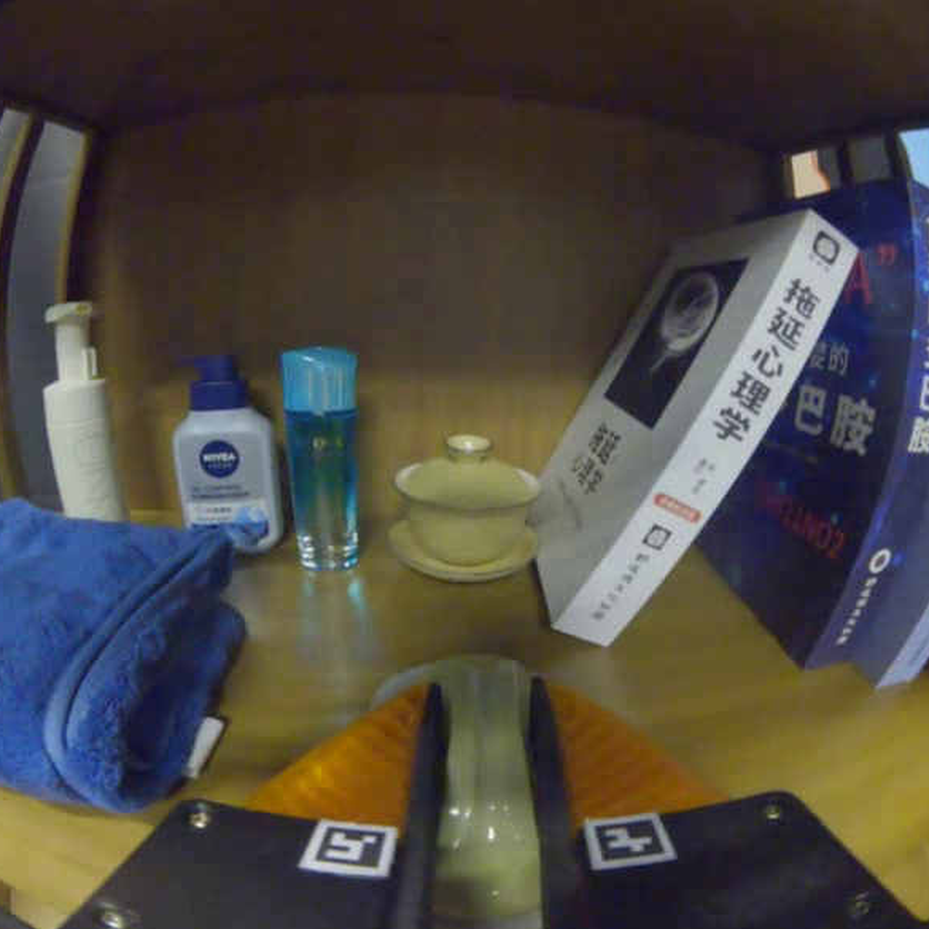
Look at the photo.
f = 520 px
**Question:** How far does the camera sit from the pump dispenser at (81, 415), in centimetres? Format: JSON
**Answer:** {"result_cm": 23.7}

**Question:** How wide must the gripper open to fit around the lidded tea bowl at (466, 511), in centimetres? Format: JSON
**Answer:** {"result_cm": 6.7}

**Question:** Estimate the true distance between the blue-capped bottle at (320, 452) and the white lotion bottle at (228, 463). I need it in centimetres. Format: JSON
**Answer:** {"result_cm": 6.2}

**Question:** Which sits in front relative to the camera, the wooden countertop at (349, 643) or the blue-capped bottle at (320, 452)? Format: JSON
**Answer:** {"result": "wooden countertop"}

